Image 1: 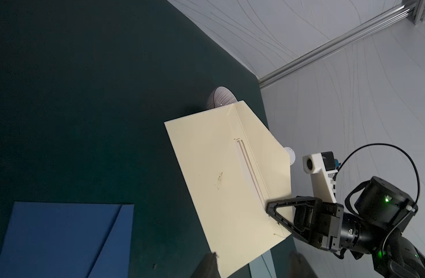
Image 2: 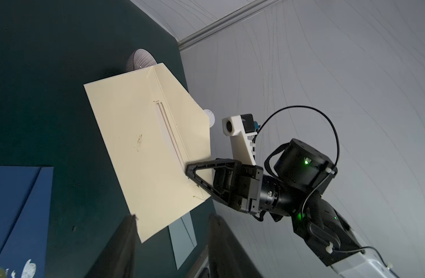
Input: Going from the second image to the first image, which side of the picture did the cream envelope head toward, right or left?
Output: right
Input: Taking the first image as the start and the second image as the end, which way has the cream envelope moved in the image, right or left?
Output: left
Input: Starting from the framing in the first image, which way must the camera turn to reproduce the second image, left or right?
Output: right
